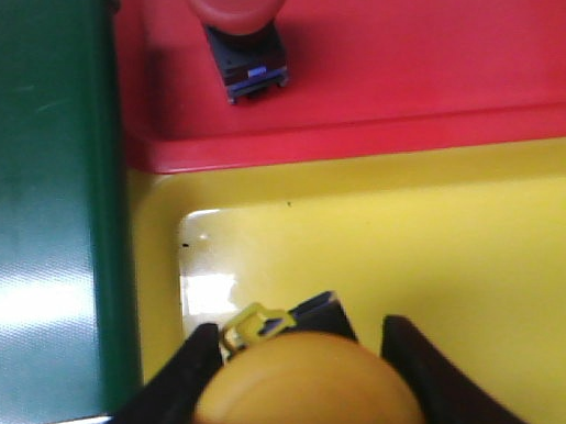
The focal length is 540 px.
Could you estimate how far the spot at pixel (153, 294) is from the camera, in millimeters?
221
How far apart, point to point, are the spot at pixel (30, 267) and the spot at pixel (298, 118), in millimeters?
135
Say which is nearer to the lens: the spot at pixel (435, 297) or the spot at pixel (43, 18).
spot at pixel (43, 18)
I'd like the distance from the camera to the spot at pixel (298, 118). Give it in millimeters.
259
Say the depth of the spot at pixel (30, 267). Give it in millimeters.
180
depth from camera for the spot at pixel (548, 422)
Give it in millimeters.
243
